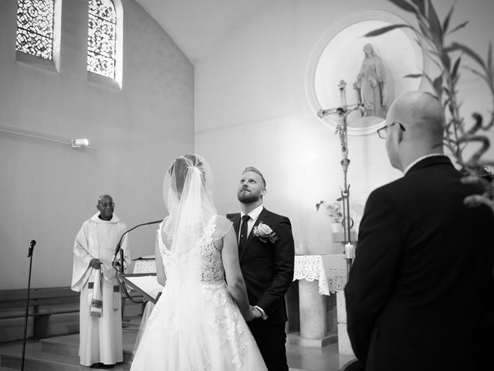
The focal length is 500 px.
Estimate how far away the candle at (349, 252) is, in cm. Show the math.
Opposite edges: (349, 243), (349, 259)
Physical size ≈ 18.0 cm
Size in the image = 259 − 243 = 16 px
Depth = focal length × physical size / size in the image = 500 × 18.0 / 16 = 562.5 cm
